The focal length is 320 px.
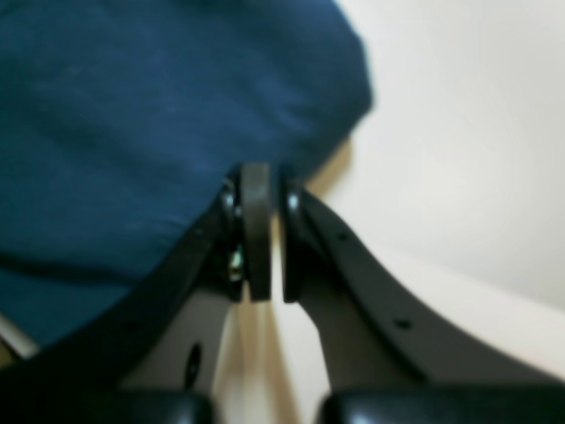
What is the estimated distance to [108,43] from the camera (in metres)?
0.141

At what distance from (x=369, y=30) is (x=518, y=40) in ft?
0.290

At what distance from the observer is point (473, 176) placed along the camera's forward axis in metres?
0.181

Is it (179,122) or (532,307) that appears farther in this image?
(532,307)

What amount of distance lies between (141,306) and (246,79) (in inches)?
4.47

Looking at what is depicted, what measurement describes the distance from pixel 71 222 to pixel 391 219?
0.156 m

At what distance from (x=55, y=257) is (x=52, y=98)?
0.069 meters

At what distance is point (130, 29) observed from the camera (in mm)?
142

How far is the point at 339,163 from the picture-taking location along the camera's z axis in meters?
0.170

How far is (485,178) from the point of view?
0.182 meters

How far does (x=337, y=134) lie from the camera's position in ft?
0.476

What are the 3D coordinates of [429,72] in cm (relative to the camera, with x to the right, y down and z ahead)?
(7.9, -7.5, 17.6)

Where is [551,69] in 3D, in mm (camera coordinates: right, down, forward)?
(154, -82, 188)

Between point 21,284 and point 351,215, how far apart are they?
0.161 m

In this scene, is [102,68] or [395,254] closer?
[102,68]

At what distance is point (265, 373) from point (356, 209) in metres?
0.098

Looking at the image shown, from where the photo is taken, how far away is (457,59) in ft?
0.586

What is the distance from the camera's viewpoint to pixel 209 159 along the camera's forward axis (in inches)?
5.78

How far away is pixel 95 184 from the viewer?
14.2 centimetres

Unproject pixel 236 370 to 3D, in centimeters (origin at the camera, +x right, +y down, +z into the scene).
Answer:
(-2.4, 8.2, 16.5)

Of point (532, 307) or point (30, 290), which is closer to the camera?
point (30, 290)
